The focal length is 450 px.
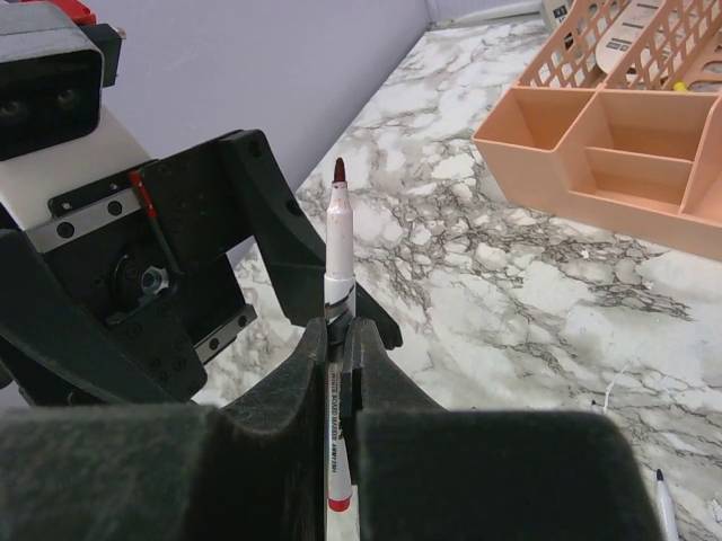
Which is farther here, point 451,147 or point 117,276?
point 451,147

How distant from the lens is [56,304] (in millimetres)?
139

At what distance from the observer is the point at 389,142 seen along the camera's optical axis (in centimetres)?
62.4

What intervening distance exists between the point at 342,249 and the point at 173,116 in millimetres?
571

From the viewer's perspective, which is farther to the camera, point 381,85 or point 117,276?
point 381,85

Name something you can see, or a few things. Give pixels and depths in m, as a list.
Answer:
- white pen (339, 225): 0.133 m

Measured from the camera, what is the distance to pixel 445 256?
0.452 metres

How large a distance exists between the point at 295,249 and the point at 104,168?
0.084 metres

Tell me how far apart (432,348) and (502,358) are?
0.066m

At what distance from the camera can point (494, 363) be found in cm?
35.9

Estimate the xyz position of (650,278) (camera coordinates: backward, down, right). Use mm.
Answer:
(-324, 5, 212)

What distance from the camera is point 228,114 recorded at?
641mm

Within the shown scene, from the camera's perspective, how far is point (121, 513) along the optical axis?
0.030 meters

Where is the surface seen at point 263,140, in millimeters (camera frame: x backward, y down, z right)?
(-209, -62, -47)

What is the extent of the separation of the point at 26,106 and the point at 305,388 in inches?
5.44

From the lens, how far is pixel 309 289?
213mm

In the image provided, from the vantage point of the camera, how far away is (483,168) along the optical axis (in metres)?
0.488

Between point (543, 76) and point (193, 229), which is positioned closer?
point (193, 229)
